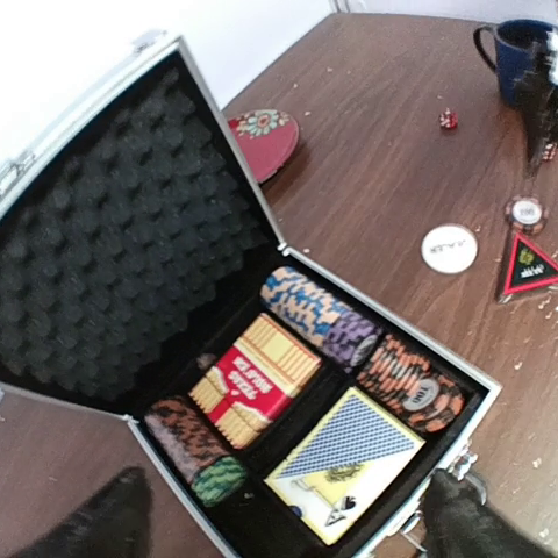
left or right to line up w/ the case at 121,247?
Left.
Tell me how much farther the gripper must advance to line up with the case at 121,247.
About 14.8 cm.
